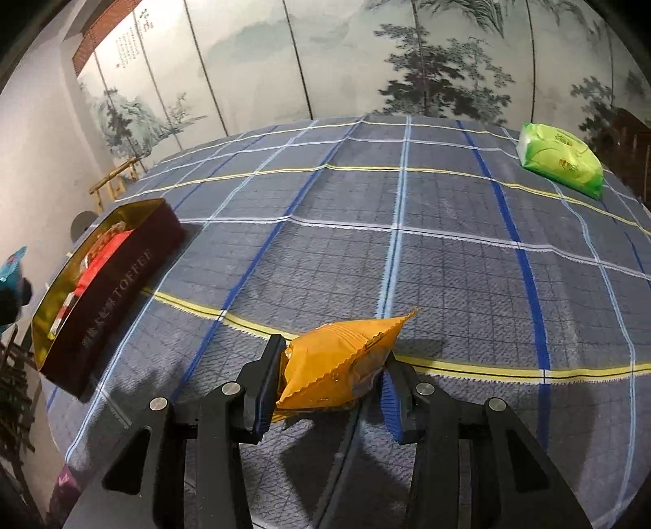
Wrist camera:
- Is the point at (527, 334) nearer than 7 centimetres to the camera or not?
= No
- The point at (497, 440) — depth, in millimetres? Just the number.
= 47
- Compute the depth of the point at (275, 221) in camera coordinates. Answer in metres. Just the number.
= 0.230
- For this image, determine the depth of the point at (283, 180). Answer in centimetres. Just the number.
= 29.1
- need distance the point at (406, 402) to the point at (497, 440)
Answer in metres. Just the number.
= 0.033
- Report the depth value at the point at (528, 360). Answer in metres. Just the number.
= 0.103
